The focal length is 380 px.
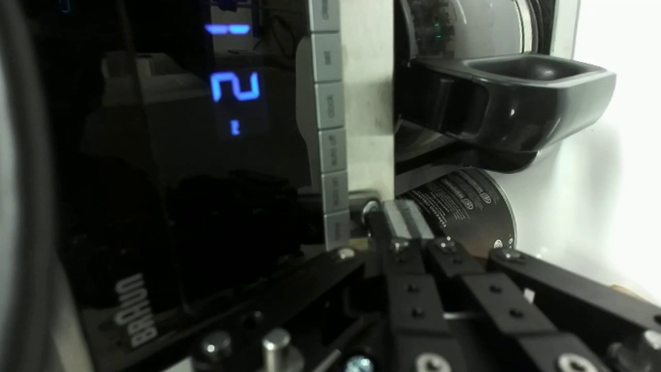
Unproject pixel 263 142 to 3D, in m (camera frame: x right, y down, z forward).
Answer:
(-0.023, -0.015, 0.127)

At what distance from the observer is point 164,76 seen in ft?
0.34

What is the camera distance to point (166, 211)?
0.11m

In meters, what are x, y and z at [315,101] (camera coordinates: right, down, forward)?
(-0.006, -0.031, 0.135)

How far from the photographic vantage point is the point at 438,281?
0.12 m

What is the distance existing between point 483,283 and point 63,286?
110 millimetres

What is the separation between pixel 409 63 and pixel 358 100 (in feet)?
0.18

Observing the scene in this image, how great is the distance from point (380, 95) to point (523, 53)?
0.480ft

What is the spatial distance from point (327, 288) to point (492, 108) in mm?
114

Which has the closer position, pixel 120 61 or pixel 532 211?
pixel 120 61

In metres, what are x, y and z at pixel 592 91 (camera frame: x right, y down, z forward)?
(0.131, -0.048, 0.192)

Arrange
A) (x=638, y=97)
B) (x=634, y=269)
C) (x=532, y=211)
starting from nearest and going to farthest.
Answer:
(x=638, y=97) → (x=634, y=269) → (x=532, y=211)

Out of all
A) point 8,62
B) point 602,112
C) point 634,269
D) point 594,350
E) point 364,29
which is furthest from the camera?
point 634,269

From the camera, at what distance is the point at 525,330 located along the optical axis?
83 millimetres

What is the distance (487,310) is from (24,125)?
0.12m

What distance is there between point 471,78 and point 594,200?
0.23m

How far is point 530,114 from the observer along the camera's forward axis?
0.17 meters

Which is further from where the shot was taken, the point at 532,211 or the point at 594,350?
the point at 532,211

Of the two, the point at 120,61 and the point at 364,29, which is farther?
the point at 364,29

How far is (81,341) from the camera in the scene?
104 mm

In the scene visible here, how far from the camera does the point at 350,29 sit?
0.14 meters

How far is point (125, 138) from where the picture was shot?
0.10m

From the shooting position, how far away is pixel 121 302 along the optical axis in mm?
108
